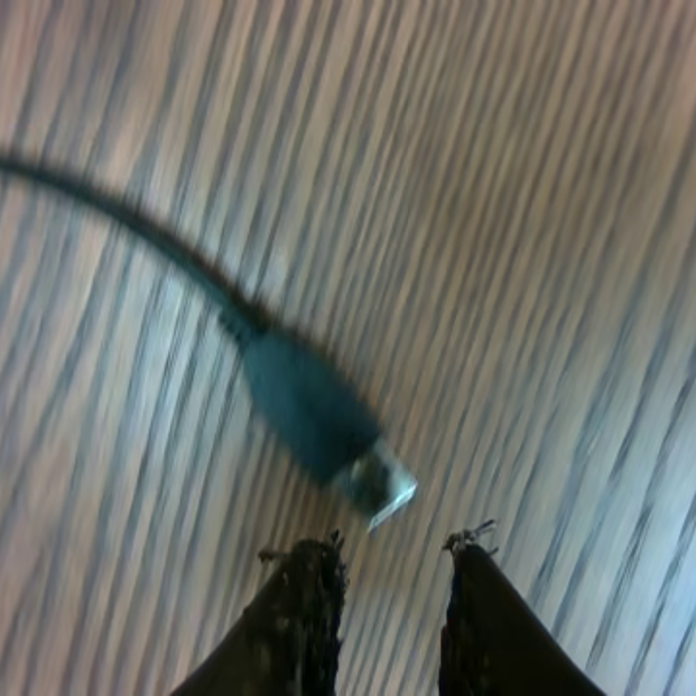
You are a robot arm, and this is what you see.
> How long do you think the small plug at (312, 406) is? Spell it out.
four centimetres
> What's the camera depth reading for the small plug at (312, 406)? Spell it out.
twelve centimetres
